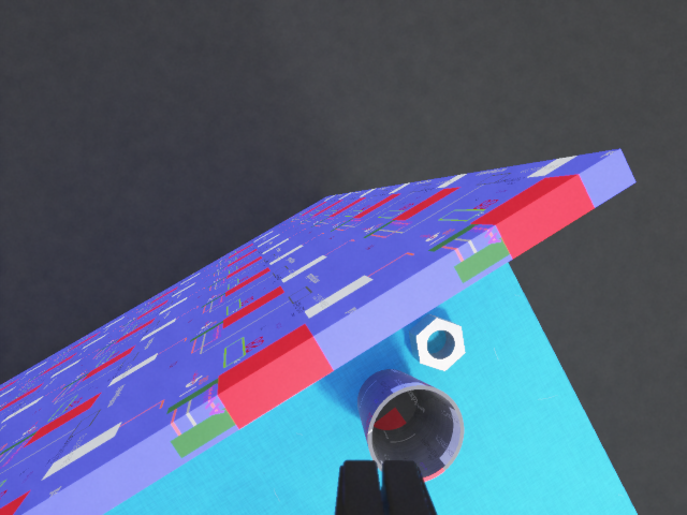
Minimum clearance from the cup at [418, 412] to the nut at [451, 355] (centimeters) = 1.2 centimetres
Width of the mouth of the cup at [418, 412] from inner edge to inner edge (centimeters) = 6.5 centimetres
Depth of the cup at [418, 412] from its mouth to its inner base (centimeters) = 7.1 centimetres
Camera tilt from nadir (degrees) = 12 degrees
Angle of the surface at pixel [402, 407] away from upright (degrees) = 90 degrees
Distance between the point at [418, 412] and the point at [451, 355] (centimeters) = 5.6 centimetres
